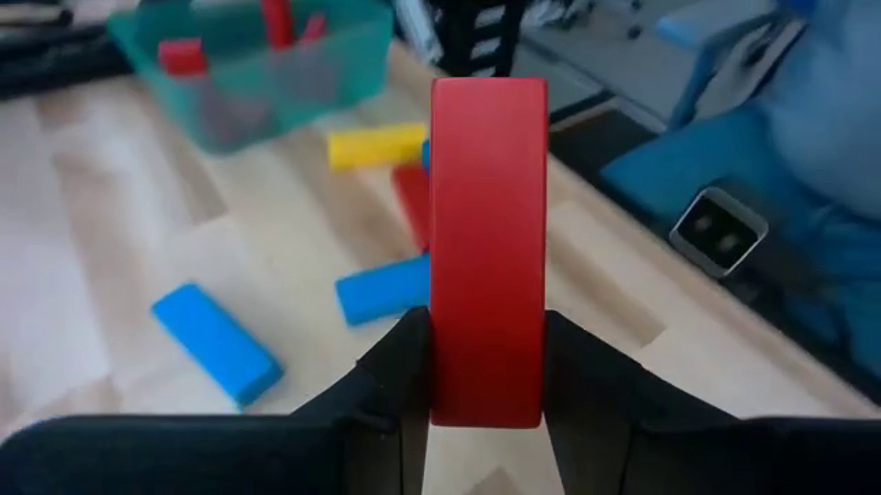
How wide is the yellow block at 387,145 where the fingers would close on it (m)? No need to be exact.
That'd be about 0.03 metres.
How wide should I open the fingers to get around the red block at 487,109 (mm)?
Close to 24 millimetres.
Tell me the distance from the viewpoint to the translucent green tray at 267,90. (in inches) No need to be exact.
It's roughly 13 inches from the lens.
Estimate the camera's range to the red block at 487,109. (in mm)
It's about 93 millimetres away.
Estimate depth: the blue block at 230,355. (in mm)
Estimated at 216 millimetres.
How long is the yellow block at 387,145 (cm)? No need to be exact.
I'd say 7 centimetres.
